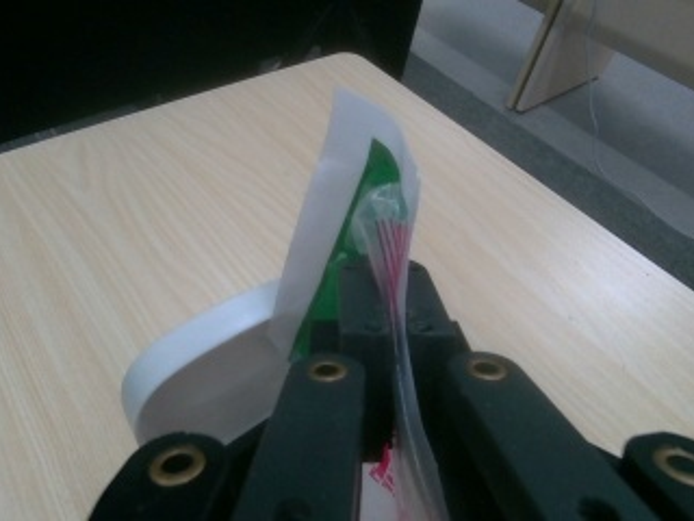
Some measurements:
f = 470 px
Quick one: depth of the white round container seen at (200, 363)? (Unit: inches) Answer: 4.7
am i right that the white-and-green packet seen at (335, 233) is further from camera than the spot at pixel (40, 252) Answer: nope
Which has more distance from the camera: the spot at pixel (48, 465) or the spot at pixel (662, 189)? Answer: spot at pixel (662, 189)
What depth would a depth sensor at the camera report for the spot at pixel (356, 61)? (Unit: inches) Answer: 22.7
